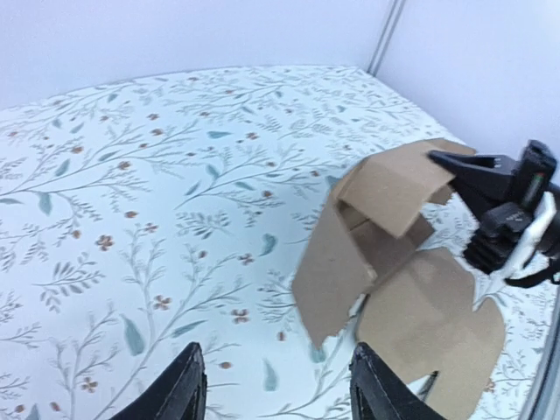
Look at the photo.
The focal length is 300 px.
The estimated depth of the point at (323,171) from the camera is 38 cm.
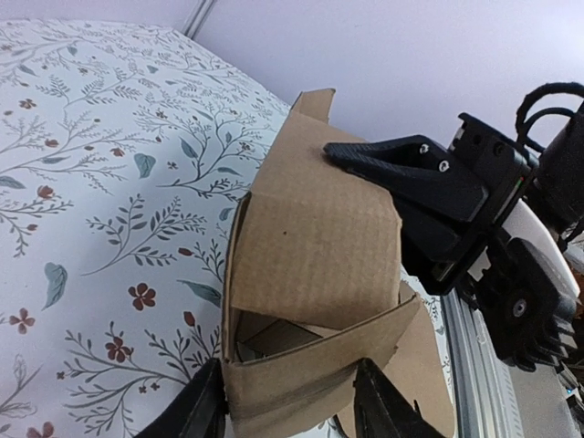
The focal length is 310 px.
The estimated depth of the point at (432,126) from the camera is 60 cm.
